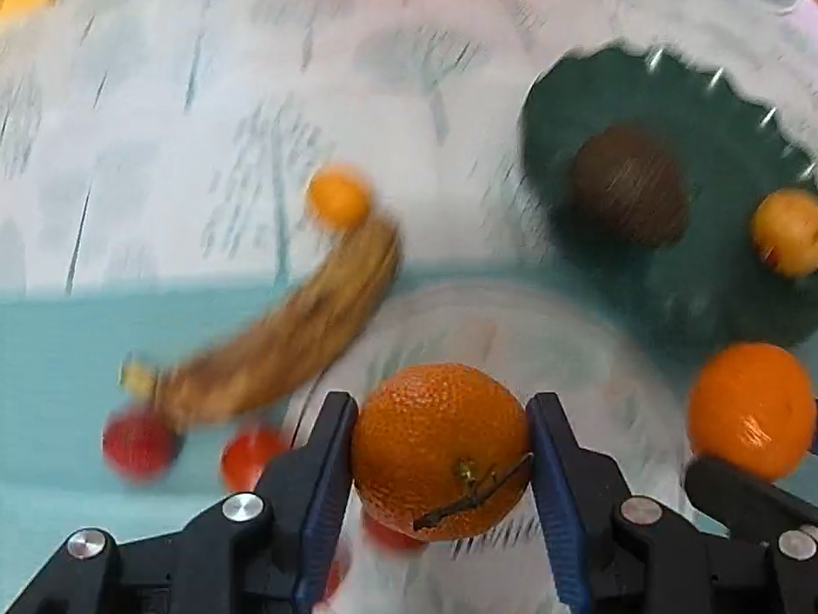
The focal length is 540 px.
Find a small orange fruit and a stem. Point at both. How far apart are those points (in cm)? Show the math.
Small orange fruit: pixel (337, 198), depth ≈ 26.3 cm
Stem: pixel (475, 497), depth ≈ 9.5 cm
Offset in the image plane ≈ 9.8 cm
Depth offset = 26.3 − 9.5 = 16.8 cm
Distance = √(offset in the image plane² + depth offset²) = √(9.8² + 16.8²) = 19.4 cm
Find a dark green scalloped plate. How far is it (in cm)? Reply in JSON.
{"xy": [714, 312], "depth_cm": 27.2}
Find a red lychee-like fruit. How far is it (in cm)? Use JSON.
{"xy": [136, 443], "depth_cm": 19.4}
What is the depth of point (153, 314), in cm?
24.8
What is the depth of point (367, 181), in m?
0.300
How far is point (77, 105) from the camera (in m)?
0.309
